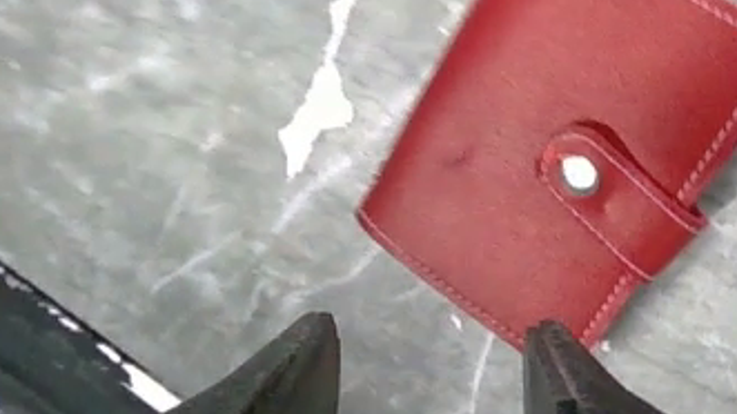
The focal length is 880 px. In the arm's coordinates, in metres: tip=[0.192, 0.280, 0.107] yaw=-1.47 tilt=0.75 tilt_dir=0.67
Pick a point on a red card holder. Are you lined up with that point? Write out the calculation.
Red card holder: at (577, 114)
Spot straight below the gripper: (592, 220)
Error right in the image ~ -0.006 m
Error up in the image ~ 0.025 m
Image right, in the arm's axes = (cos(yaw), sin(yaw)) = (cos(-1.47), sin(-1.47)) = (0.101, -0.995)
Image up, in the arm's axes = (-sin(yaw), cos(yaw)) = (0.995, 0.101)
Move = error right * image right + error up * image up = -0.006 * (0.101, -0.995) + 0.025 * (0.995, 0.101) = (0.024, 0.008) m
New position = tip + move = (0.192, 0.280) + (0.024, 0.008) = (0.216, 0.288) m
Length of the move = sqrt(0.024**2 + 0.008**2) = 0.025 m
Lined up (within 0.02 m)? 0.025 >= 0.02, so no
